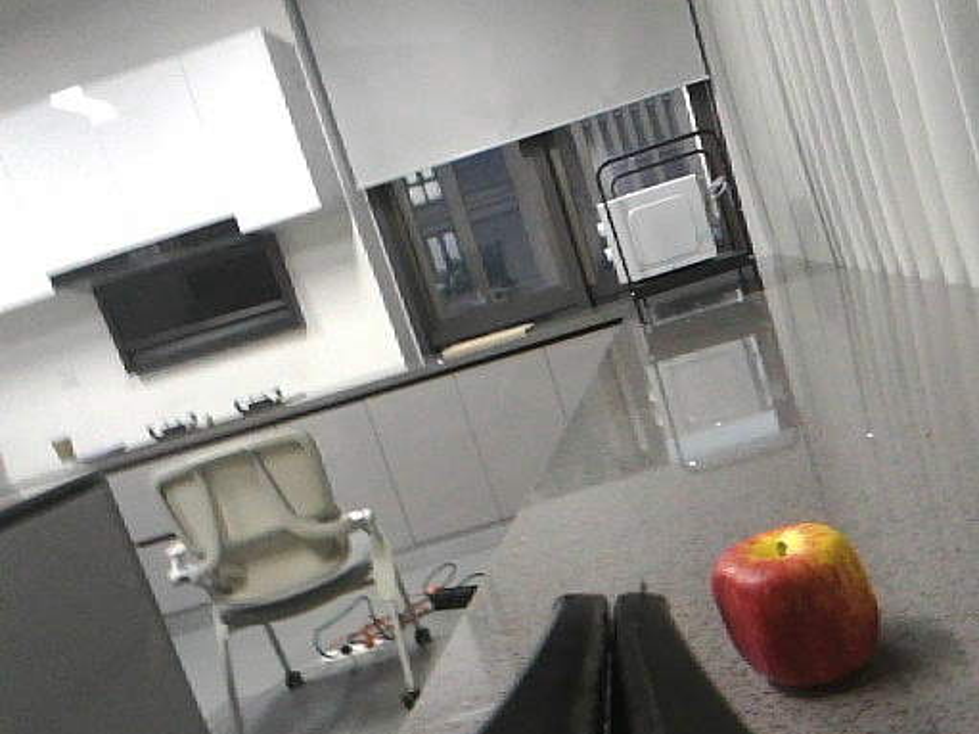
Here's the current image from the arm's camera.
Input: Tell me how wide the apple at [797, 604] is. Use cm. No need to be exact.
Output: About 7cm
